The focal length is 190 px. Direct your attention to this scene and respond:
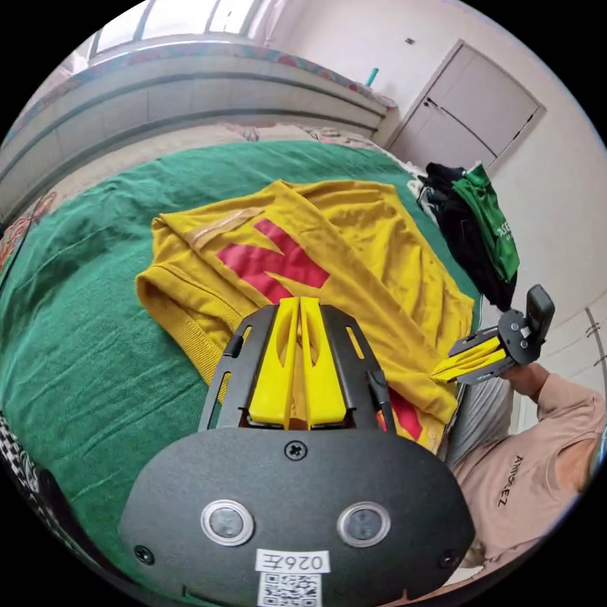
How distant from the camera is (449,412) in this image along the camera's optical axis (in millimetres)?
203

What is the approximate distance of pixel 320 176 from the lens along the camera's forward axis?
1.326ft

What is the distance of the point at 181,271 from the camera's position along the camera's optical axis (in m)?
0.186

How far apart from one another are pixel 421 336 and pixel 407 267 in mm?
153

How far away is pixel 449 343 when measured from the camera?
30.0 cm

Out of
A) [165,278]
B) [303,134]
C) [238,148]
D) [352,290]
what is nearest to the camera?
[165,278]

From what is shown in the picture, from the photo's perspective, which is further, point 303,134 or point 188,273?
point 303,134

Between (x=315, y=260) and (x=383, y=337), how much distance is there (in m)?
0.130

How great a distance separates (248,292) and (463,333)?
428 mm

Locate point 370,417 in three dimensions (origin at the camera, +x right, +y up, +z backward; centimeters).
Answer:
(2.5, -4.2, -6.1)

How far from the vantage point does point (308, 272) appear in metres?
0.235

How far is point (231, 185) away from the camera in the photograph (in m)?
0.292

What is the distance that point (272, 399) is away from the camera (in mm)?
67

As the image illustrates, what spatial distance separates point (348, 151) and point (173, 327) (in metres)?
0.714

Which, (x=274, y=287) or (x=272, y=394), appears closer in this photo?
(x=272, y=394)

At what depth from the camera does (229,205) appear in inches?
9.73

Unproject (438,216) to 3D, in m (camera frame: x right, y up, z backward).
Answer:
(0.459, 0.298, -0.521)

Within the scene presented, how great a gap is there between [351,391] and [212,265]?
20.2cm

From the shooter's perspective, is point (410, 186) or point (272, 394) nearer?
point (272, 394)

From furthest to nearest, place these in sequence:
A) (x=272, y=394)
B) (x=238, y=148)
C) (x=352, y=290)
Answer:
(x=238, y=148)
(x=352, y=290)
(x=272, y=394)

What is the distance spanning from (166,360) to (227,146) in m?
0.454

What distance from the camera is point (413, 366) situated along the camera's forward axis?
0.750 ft

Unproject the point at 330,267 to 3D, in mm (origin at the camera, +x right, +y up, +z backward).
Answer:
(34, 47, -243)
